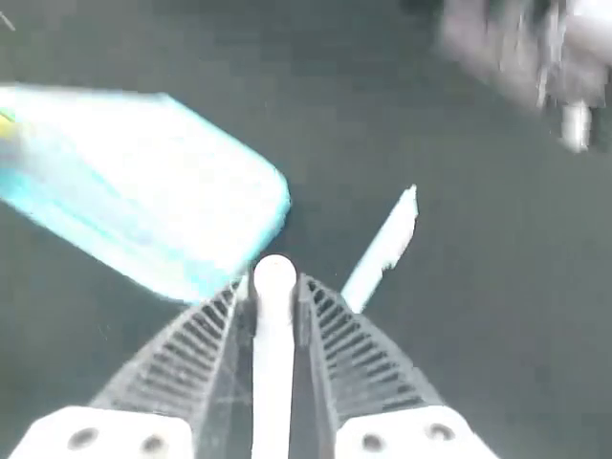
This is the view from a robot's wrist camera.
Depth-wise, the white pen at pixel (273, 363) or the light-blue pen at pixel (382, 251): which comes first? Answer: the white pen
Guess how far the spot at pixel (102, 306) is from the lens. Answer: around 31.2 centimeters
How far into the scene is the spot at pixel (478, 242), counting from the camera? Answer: around 37.7 centimeters
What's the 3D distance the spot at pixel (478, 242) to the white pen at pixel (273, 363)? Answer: around 29.6 centimeters
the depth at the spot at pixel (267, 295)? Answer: around 12.5 centimeters
